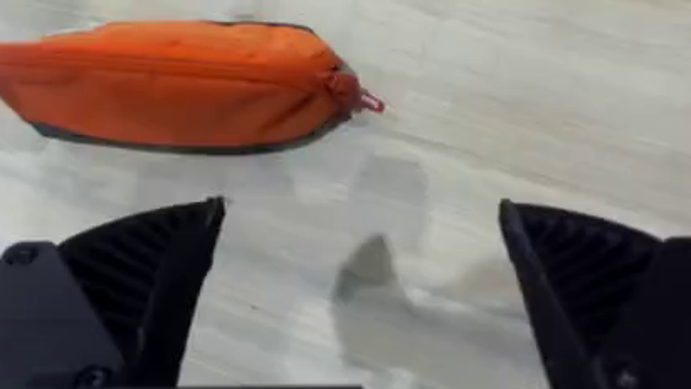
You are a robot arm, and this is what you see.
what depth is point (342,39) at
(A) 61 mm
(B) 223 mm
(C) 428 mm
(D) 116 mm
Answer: (C)
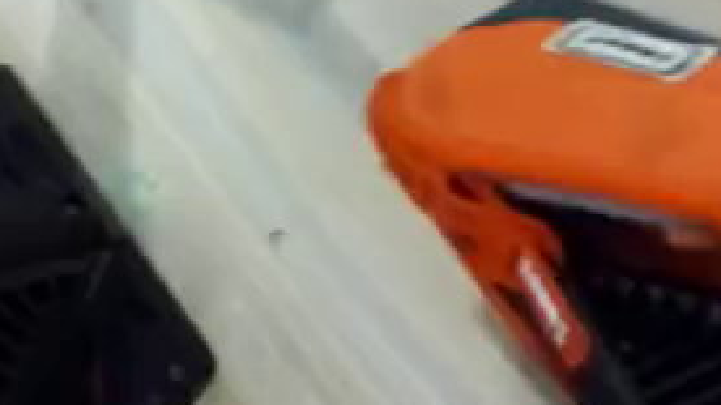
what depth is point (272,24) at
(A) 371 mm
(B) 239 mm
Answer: (A)
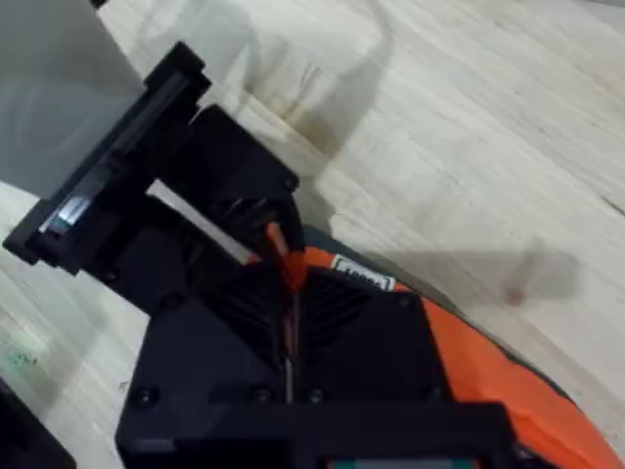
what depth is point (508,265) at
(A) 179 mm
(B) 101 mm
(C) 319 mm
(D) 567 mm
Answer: (C)
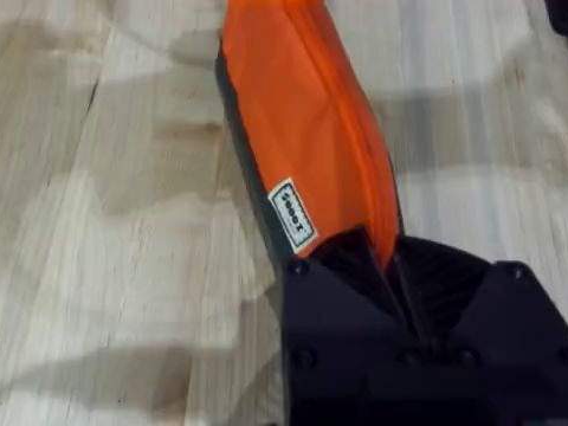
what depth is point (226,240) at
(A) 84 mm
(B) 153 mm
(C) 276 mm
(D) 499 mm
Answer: (C)
